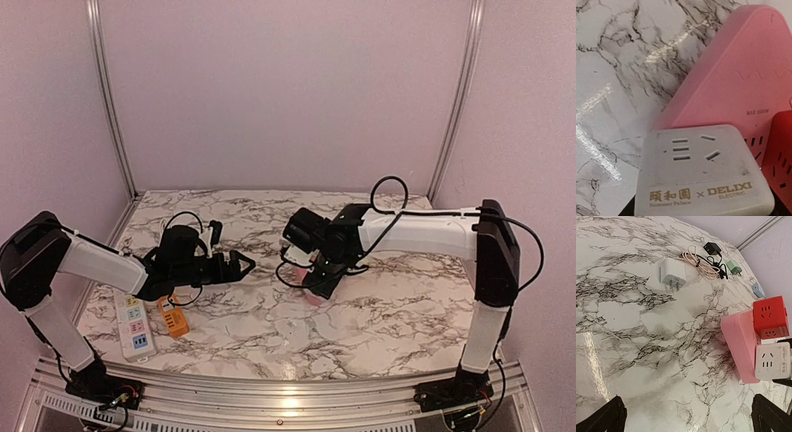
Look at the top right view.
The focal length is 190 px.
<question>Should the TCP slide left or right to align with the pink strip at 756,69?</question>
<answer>Going by the photo, right.</answer>
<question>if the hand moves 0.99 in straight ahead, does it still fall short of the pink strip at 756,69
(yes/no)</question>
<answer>yes</answer>
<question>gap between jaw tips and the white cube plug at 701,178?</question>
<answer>I'd put it at 3.4 cm.</answer>
